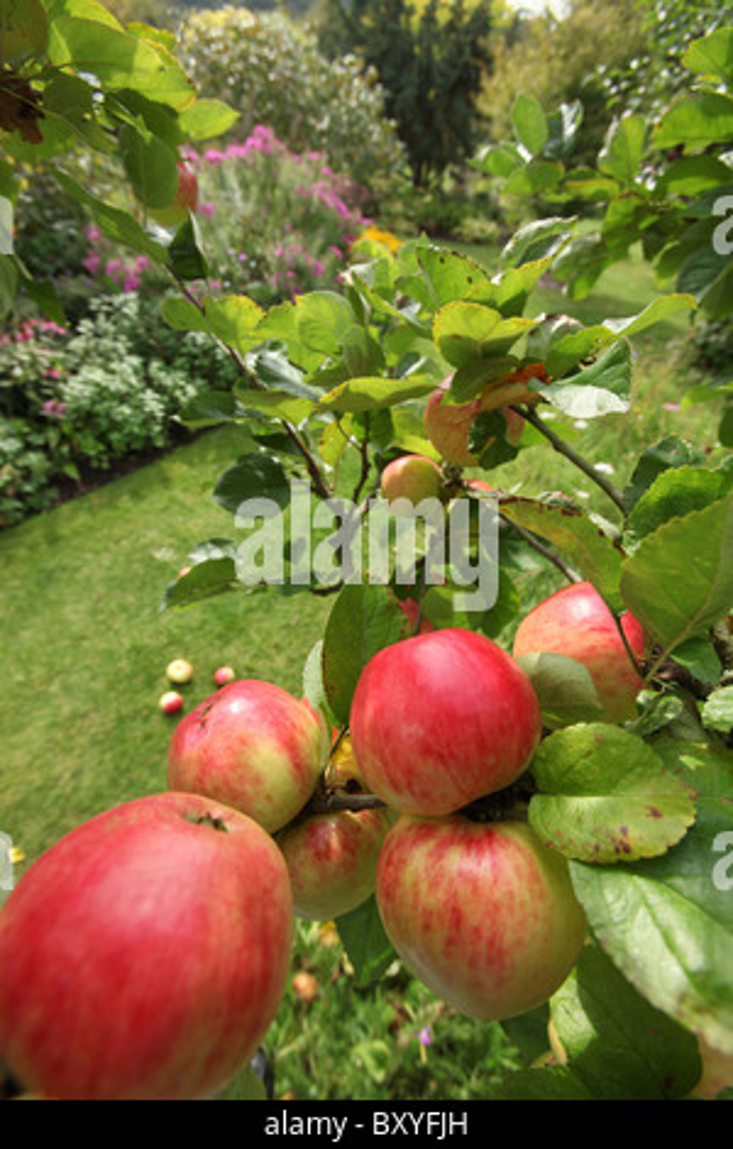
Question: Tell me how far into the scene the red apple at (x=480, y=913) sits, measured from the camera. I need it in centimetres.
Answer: Approx. 24.7 centimeters.

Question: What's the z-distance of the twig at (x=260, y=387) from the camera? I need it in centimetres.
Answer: Approx. 45.7 centimeters.

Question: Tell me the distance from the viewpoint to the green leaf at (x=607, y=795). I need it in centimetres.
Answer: Approx. 23.8 centimeters.

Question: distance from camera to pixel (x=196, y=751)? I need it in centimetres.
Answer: Approx. 29.9 centimeters.

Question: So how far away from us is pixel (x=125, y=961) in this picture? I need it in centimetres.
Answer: Approx. 20.6 centimeters.

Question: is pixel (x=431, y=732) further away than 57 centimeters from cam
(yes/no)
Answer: No.

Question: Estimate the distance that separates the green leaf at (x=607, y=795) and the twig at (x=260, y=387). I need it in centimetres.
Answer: Approx. 33.0 centimeters.

